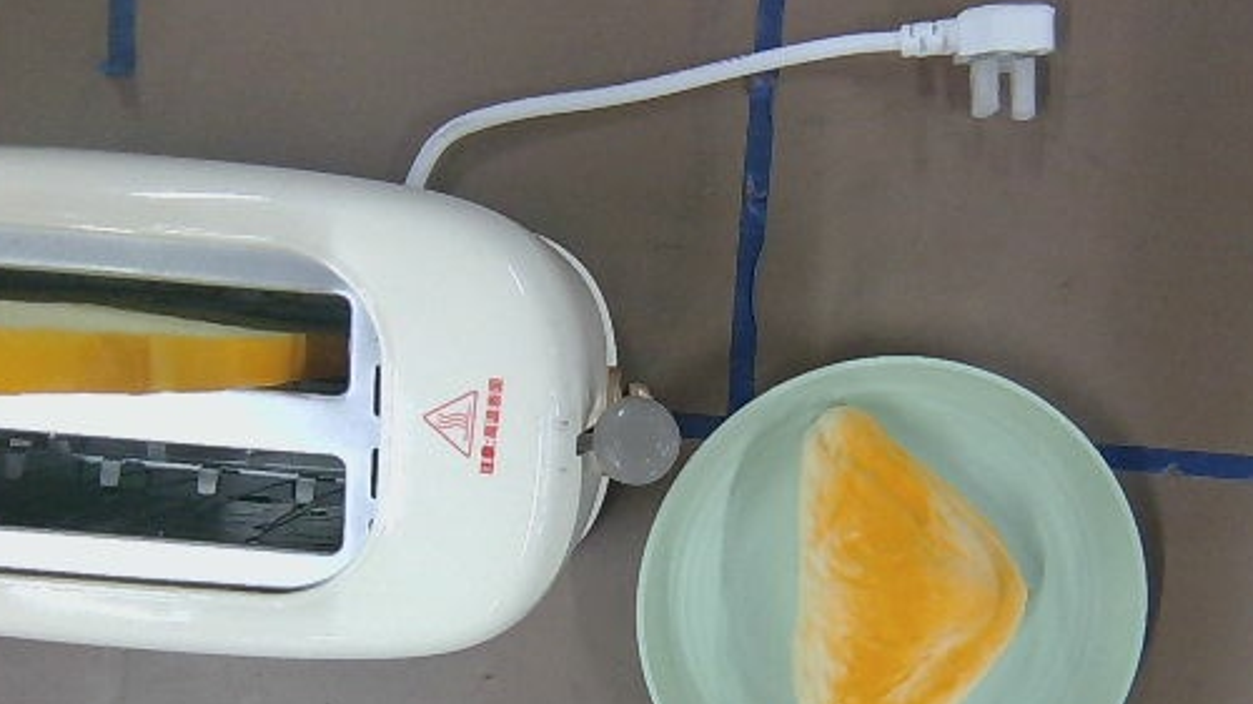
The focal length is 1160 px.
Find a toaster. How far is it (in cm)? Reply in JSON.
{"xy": [382, 499], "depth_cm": 30.8}
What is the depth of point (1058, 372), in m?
0.464
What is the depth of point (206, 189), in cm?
29.5
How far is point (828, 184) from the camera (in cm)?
45.1
